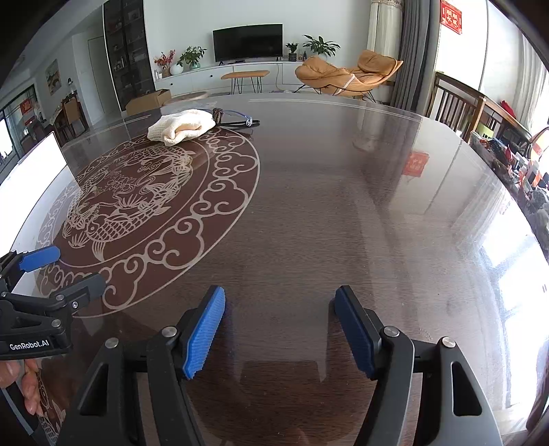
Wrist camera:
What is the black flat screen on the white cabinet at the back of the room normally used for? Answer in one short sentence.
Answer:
It is used for watching programmes and videos.
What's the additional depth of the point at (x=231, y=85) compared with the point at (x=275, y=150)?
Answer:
187.6 cm
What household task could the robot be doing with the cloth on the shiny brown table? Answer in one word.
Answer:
Wiping
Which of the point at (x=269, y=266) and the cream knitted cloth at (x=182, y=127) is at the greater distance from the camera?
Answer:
the cream knitted cloth at (x=182, y=127)
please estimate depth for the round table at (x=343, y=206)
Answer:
17.4 cm
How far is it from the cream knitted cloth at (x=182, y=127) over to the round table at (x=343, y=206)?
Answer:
22.0 cm
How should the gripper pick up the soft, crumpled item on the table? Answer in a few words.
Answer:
Pinch a raised fold and lift gently.
